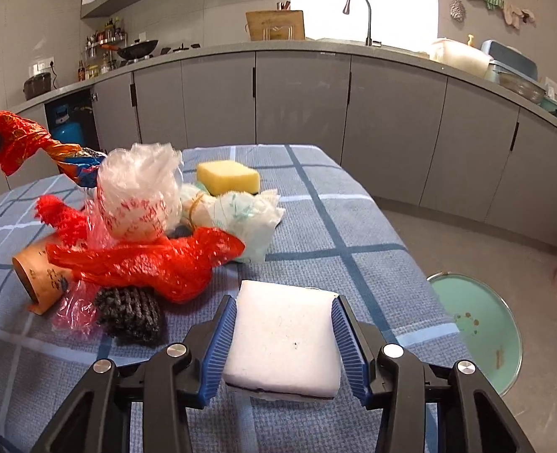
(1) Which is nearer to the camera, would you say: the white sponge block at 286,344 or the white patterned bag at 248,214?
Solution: white sponge block
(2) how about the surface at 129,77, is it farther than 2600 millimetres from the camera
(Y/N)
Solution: N.
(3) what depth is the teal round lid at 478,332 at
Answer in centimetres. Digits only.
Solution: 33.0
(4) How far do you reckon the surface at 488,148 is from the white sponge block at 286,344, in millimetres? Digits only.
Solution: 1289
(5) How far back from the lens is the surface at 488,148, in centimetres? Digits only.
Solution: 85.4
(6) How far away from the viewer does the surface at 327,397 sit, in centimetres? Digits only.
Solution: 9.0
